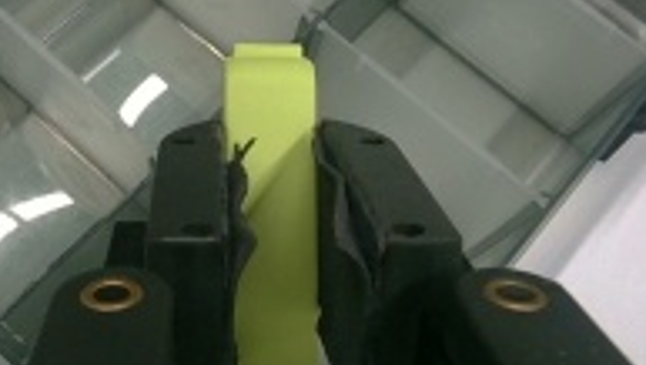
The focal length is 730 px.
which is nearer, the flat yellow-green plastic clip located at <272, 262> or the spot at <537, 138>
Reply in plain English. Between the flat yellow-green plastic clip located at <272, 262> and the spot at <537, 138>, the one closer to the camera is the flat yellow-green plastic clip located at <272, 262>.
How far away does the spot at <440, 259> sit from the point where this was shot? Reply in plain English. Along the camera's viewing axis, the spot at <440, 259> is 0.077 m out.
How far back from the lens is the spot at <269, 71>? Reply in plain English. The spot at <269, 71> has a depth from the camera of 0.095 m.
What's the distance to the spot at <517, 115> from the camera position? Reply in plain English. The photo places the spot at <517, 115> at a depth of 0.217 m.
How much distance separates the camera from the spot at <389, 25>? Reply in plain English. The spot at <389, 25> sits 0.220 m from the camera.
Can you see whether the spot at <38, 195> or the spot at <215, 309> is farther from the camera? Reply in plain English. Between the spot at <38, 195> and the spot at <215, 309>, the more distant from the lens is the spot at <38, 195>.
